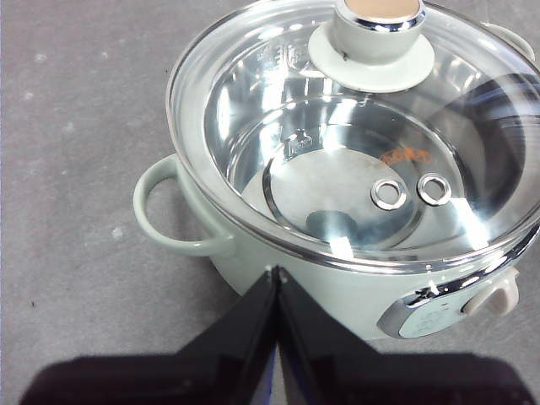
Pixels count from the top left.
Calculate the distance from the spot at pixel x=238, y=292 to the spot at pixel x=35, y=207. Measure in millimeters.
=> About 227 mm, straight-line.
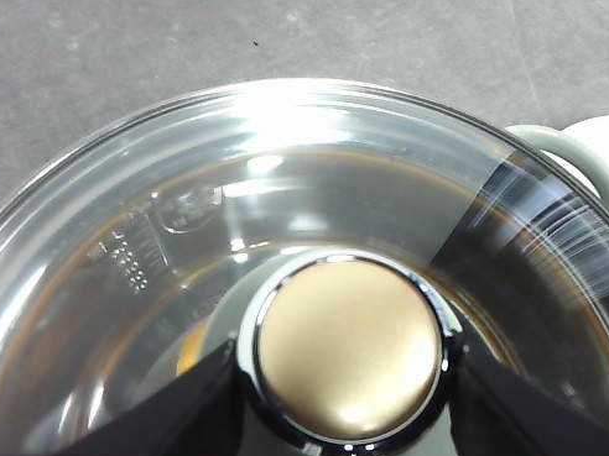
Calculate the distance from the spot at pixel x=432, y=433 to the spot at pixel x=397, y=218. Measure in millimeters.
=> About 122 mm, straight-line.
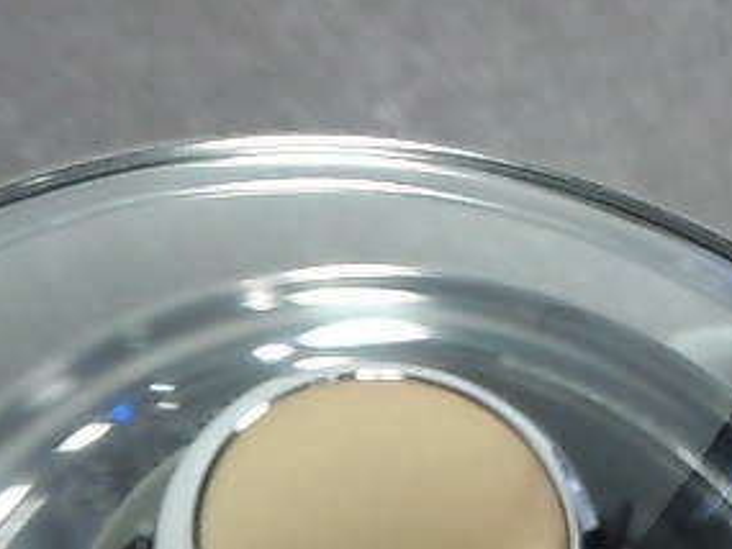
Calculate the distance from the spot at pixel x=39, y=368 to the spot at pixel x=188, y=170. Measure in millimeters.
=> About 41 mm, straight-line.
